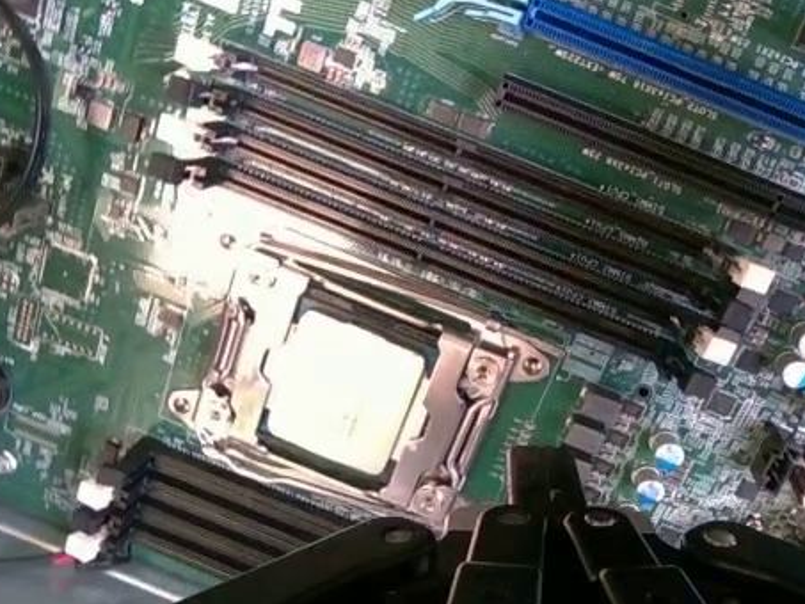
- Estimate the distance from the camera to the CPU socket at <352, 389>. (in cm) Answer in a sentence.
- The camera sees the CPU socket at <352, 389> at a depth of 20.0 centimeters.
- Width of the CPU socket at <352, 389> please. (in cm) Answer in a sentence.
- The width across the CPU socket at <352, 389> works out to 8.2 centimeters.
